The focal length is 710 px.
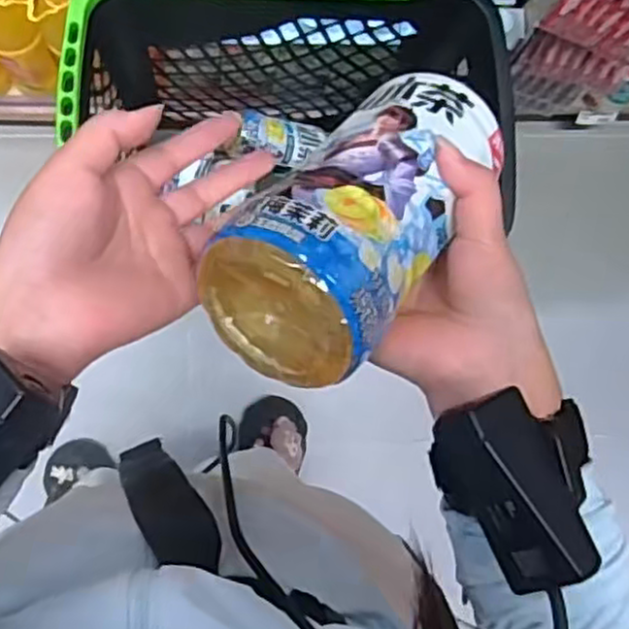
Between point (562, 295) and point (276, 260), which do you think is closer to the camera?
point (276, 260)

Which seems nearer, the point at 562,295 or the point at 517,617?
the point at 517,617

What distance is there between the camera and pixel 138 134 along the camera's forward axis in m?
0.308

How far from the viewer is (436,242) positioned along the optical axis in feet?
1.127

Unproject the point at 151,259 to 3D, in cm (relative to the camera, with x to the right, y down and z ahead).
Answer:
(-7.5, -2.5, 32.0)

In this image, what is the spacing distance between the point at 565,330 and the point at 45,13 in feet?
5.694

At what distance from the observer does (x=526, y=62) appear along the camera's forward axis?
42.35 inches

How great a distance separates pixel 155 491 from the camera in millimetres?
367

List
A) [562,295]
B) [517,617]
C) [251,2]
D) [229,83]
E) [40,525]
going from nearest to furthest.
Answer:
[517,617]
[40,525]
[251,2]
[229,83]
[562,295]

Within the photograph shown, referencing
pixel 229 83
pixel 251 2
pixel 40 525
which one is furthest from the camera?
pixel 229 83

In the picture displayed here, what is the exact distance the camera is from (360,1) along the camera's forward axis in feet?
3.200

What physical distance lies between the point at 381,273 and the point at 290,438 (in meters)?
1.015

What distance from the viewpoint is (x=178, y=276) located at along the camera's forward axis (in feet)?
1.072

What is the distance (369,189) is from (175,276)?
9.7cm

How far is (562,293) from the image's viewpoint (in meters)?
2.145

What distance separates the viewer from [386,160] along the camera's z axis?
0.327 metres

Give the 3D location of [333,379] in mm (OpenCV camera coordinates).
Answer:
(8, 27, 307)

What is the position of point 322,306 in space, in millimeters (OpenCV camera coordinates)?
(3, -4, 286)

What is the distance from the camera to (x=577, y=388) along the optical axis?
218.3 cm

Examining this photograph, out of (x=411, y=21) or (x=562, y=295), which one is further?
(x=562, y=295)

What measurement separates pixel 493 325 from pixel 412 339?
0.037 metres

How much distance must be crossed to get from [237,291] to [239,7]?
2.559 ft

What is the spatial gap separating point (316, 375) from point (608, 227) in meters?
1.853
